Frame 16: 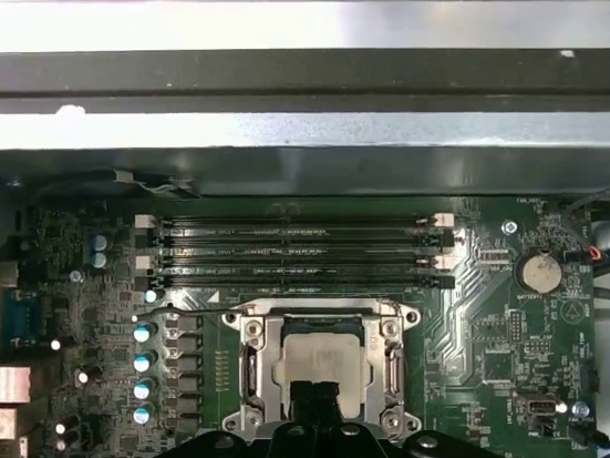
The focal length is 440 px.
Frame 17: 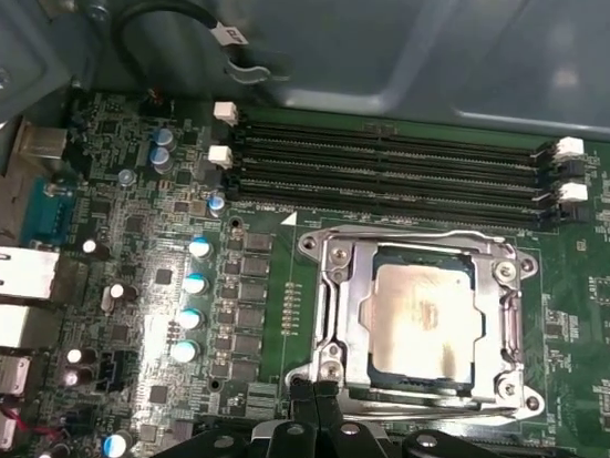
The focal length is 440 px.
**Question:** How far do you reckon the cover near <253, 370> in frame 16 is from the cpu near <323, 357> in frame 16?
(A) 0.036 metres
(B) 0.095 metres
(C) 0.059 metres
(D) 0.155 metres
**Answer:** A

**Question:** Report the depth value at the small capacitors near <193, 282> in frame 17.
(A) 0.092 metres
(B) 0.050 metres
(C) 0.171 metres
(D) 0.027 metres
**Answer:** C

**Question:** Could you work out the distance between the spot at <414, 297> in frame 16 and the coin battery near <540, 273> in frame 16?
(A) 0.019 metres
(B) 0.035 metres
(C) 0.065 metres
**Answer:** C

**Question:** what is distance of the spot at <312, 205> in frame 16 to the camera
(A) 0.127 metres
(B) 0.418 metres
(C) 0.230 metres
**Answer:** C

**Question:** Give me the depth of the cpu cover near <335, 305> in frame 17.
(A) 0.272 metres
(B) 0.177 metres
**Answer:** B

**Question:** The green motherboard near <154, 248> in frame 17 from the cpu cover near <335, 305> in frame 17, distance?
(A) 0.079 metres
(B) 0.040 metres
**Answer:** A

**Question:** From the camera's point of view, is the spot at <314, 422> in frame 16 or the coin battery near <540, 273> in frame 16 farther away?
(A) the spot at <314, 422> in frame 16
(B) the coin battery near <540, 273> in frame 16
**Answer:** B

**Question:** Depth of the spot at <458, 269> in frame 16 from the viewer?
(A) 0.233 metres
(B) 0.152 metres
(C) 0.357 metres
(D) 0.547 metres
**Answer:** A

